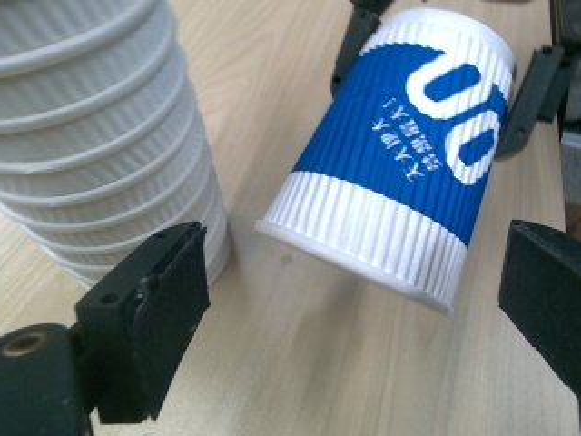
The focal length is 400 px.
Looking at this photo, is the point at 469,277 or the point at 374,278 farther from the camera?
the point at 469,277

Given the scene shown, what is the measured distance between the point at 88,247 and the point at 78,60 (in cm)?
7.3

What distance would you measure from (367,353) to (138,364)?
0.459ft

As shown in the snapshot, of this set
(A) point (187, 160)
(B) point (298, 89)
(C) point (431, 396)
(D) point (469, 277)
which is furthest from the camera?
(B) point (298, 89)

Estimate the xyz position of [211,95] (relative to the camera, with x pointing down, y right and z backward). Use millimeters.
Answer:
(-91, -58, -296)

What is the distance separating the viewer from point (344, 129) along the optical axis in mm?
124

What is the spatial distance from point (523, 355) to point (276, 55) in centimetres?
27.5

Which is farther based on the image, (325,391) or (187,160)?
(325,391)

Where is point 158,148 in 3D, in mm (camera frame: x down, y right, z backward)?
(-23, -42, -131)

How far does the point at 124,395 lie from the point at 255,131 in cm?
22.3

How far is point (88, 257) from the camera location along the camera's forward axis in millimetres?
153

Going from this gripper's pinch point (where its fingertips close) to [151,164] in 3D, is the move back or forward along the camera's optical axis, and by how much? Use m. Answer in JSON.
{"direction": "forward", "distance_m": 0.018}

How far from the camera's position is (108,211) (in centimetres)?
13.4

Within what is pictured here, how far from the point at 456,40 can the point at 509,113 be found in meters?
0.03

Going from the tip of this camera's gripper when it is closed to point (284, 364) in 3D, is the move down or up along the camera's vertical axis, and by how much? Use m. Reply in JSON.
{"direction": "down", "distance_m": 0.061}

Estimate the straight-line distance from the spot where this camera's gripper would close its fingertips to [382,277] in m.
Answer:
0.01

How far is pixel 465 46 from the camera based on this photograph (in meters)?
0.12

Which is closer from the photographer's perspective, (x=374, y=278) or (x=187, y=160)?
(x=374, y=278)

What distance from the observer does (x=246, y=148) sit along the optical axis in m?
0.26

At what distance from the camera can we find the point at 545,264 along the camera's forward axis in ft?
0.23

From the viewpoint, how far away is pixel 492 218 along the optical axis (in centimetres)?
23.1

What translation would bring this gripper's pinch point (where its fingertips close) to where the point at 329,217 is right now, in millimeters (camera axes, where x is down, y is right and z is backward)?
(-8, -6, 0)

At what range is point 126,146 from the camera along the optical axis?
11.9cm

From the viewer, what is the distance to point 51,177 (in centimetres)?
11.7

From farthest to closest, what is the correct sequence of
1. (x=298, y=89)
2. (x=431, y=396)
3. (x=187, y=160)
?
(x=298, y=89) → (x=431, y=396) → (x=187, y=160)

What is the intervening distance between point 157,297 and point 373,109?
0.08 m

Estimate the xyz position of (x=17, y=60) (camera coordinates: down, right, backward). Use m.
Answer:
(-0.034, -0.059, -0.089)
